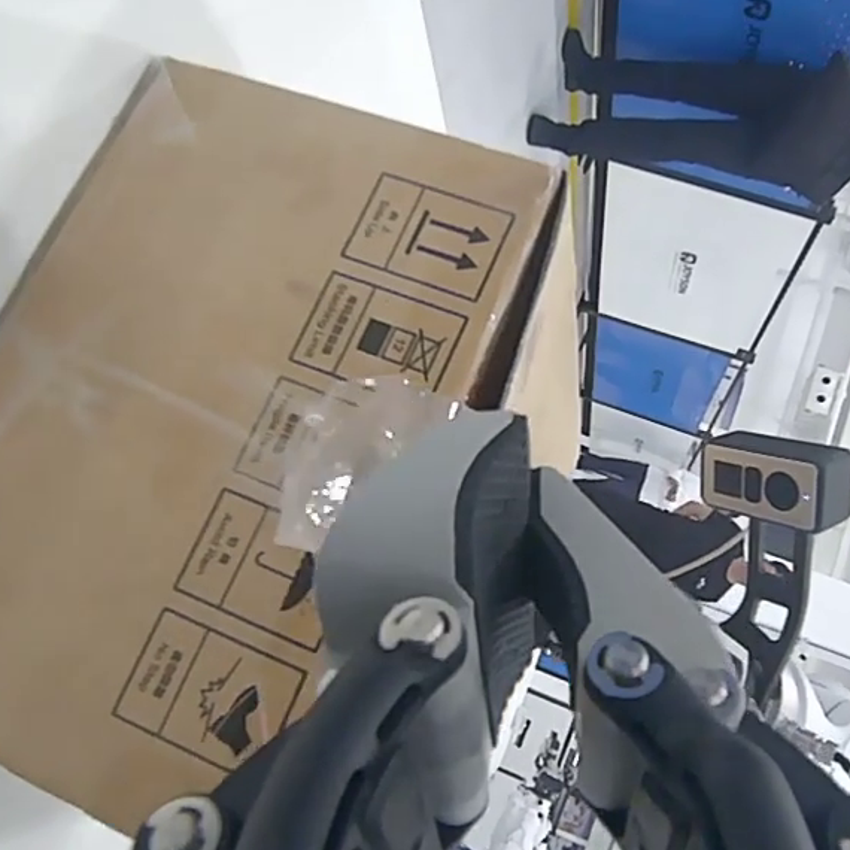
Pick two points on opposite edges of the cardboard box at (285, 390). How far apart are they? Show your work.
Physical span: about 23.1 cm
Edge pixels: (55, 793), (432, 134)
Apparent span = sqrt((432 - 55)^2 + (793 - 134)^2) = 759 px
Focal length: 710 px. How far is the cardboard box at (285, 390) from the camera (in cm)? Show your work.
Depth = focal length * physical span / apparent span = 710 * 23.1 / 759 = 21.6 cm
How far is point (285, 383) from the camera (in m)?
0.218
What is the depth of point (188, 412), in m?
0.219
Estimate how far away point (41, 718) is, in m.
0.199
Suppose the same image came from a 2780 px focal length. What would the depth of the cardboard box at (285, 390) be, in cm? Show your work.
Depth = focal length * physical span / apparent span = 2780 * 23.1 / 759 = 84.6 cm
